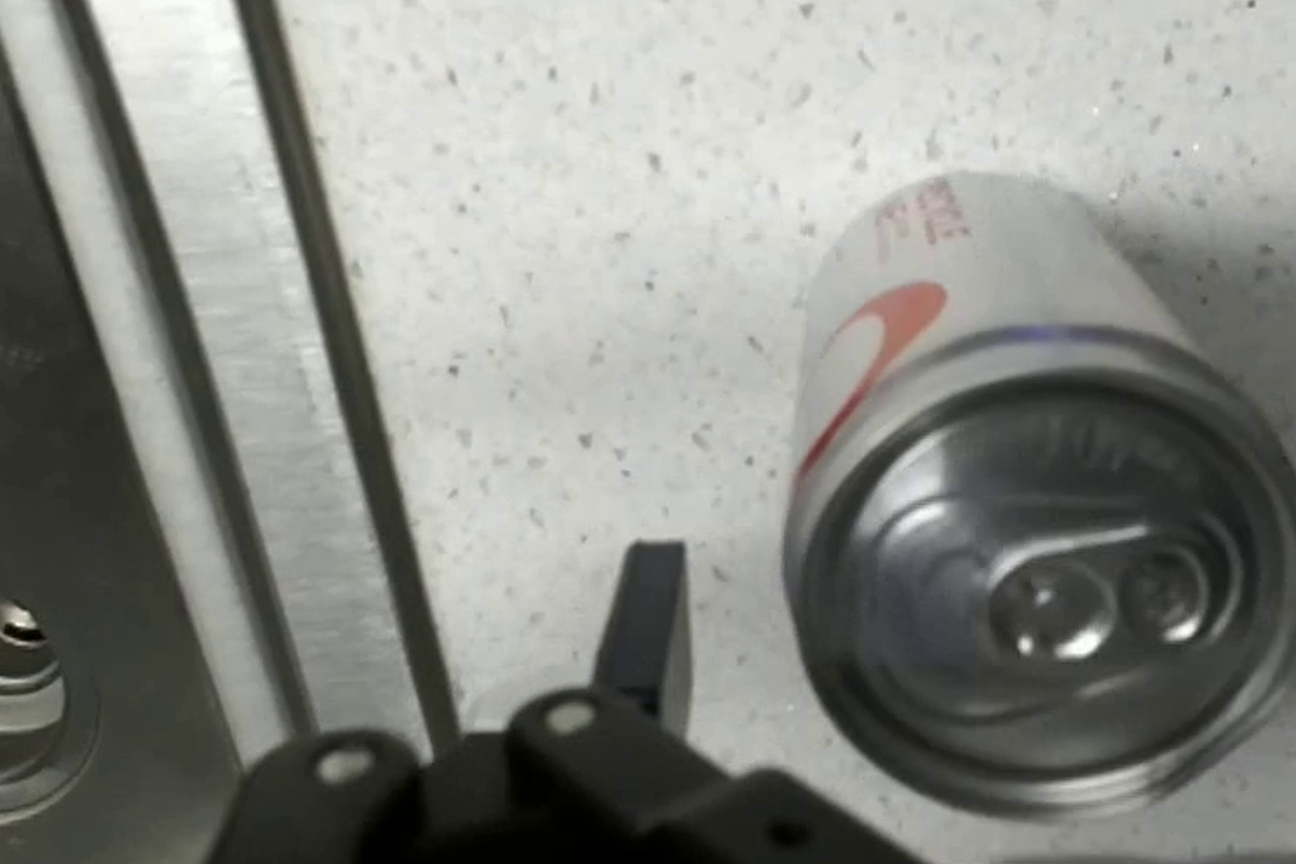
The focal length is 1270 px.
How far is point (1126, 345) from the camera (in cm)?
12.5
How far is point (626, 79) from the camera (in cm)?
21.4
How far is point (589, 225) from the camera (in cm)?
22.3
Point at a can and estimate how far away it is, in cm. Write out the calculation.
Location: (1054, 563)
Opposite edges: (812, 681), (1197, 354)
Size in pixels = √((1197 − 812)² + (681 − 354)²) = 505 px
Real size ≈ 5.2 cm
Depth = focal length × real size ÷ size in pixels = 1270 × 5.2 ÷ 505 = 13.1 cm
